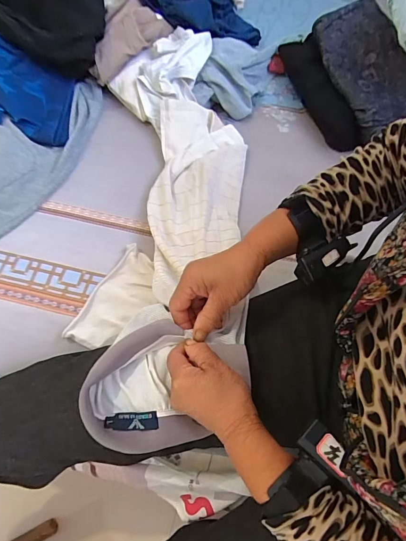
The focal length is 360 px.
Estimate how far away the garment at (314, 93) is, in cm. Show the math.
Edges: (292, 42), (349, 151)
Physical size ≈ 23.9 cm
Size in pixels = √((349 - 292)² + (151 - 42)²) = 123 px
Depth = focal length × physical size / size in pixels = 360 × 23.9 / 123 = 70.0 cm
